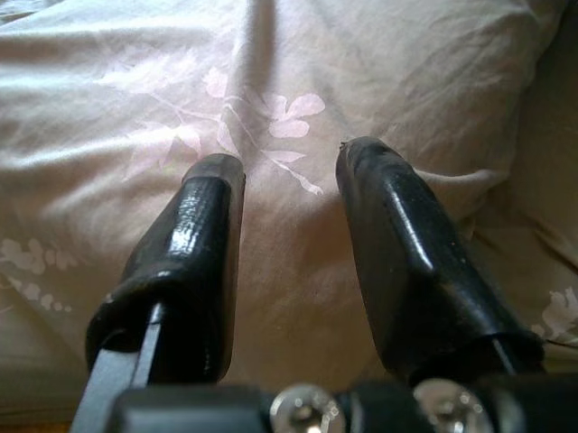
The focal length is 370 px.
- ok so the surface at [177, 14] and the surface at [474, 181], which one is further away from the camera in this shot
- The surface at [177, 14].
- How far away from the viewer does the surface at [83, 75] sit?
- 22.6 centimeters.
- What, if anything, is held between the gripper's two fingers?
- Nothing
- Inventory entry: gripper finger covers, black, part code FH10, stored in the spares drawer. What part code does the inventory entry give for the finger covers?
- FH10
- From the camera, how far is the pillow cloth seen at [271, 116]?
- 18.6 centimeters.
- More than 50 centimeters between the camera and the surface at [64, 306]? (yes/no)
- No.
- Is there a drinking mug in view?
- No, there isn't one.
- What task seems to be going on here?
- The open gripper is reaching toward the patterned fabric, perhaps to grasp it.
